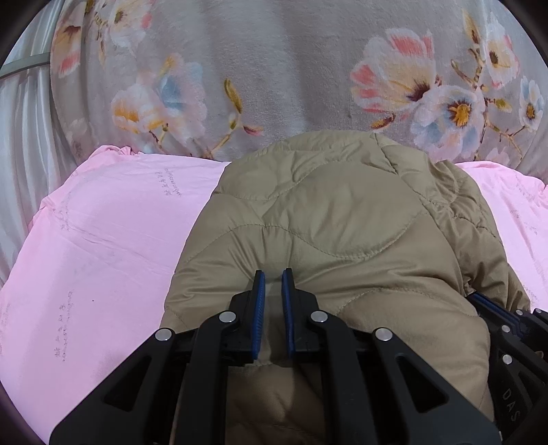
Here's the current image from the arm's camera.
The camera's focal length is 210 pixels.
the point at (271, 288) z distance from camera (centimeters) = 11.1
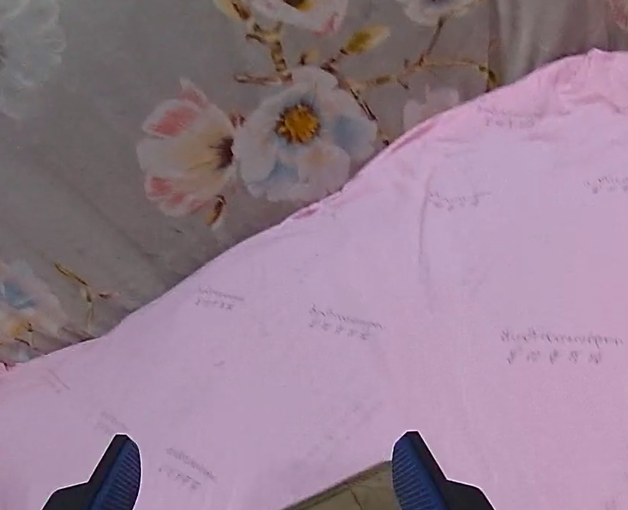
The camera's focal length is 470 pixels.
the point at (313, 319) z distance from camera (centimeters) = 51.8
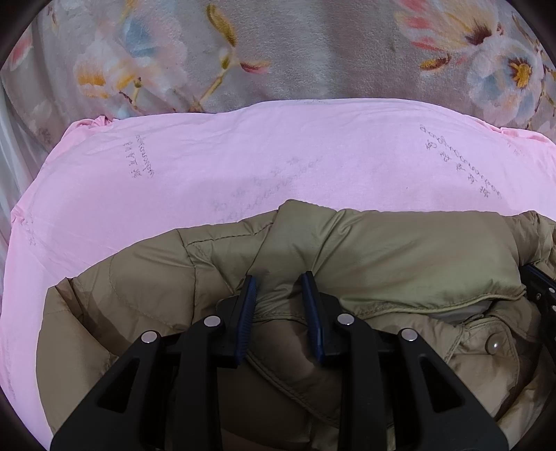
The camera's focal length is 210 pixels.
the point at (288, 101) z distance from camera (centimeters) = 24.9
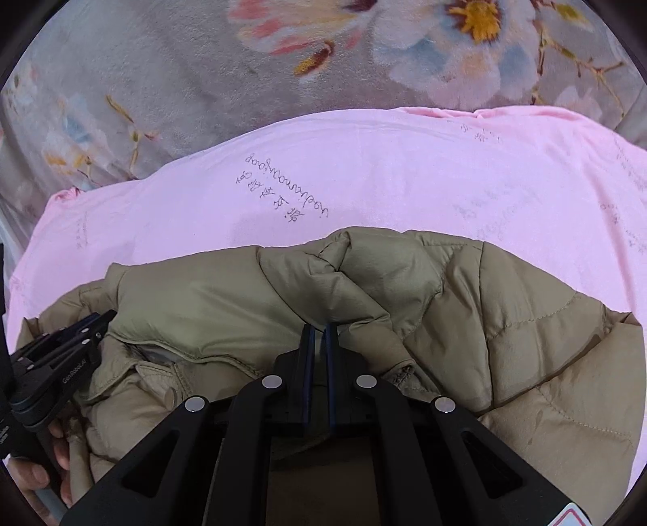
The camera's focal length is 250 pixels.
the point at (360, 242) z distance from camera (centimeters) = 11.4
